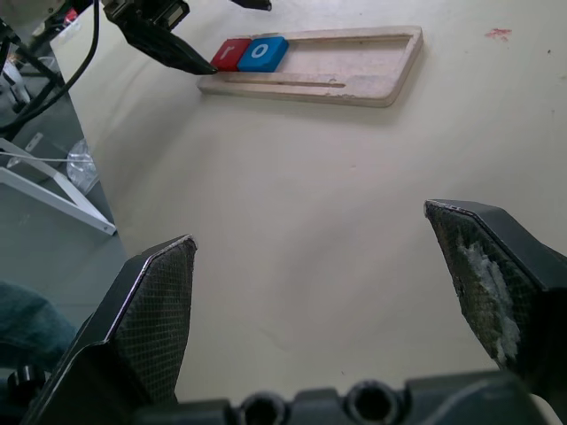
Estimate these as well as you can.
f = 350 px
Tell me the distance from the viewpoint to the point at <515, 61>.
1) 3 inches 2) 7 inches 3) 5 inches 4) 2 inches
2)
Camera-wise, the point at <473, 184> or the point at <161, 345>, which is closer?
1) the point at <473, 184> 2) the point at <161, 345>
2)
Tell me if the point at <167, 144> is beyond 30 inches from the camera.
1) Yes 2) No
2)
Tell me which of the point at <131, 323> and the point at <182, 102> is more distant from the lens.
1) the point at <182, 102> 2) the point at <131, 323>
1)
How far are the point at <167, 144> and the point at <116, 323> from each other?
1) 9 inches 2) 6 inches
1)
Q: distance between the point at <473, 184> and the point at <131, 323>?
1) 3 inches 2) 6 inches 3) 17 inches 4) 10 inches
2)
